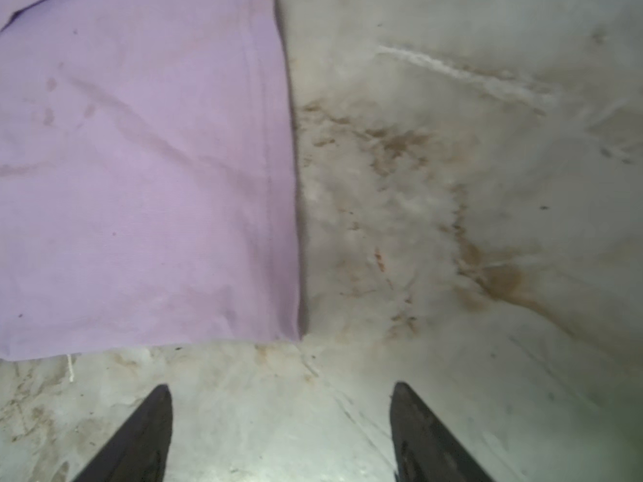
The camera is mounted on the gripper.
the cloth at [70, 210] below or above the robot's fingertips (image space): above
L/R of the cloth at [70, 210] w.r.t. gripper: left
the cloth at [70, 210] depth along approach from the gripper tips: 11.3 cm
